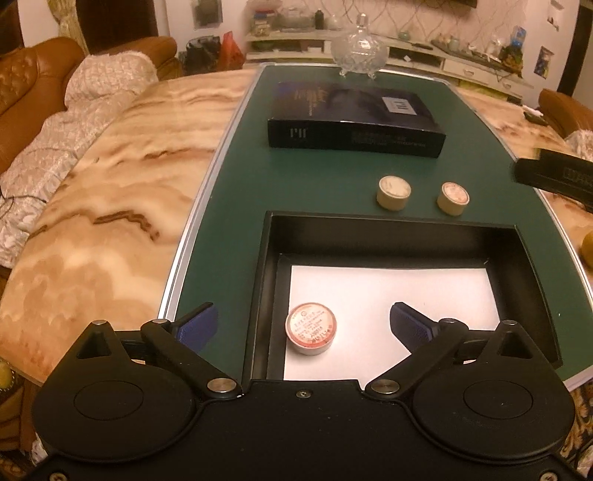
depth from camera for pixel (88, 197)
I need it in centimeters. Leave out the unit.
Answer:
35.9
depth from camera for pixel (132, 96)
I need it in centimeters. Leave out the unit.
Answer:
94.1
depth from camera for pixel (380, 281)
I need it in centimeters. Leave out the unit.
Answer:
26.4
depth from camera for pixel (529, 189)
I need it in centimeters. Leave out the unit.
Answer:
37.4
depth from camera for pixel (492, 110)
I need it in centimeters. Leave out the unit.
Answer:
62.7
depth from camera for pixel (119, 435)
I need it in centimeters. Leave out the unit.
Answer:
3.7
